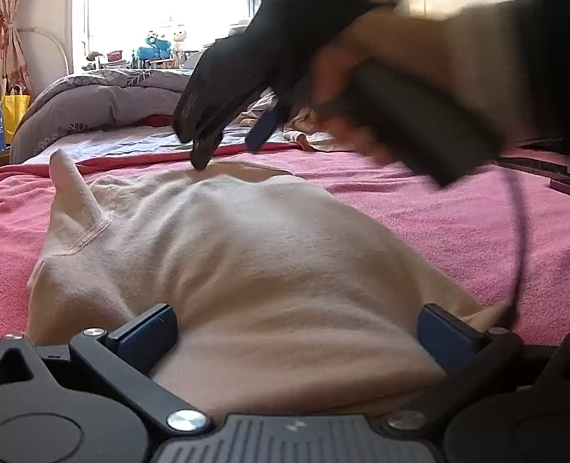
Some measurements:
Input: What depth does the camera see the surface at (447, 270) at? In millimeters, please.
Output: 192 millimeters
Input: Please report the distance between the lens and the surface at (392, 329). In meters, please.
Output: 0.130 meters
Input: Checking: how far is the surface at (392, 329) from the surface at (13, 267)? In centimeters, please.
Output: 21.9 centimeters
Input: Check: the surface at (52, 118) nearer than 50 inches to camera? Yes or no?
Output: Yes
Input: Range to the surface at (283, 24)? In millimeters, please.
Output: 157 millimeters
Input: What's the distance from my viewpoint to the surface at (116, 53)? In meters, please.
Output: 2.499 meters
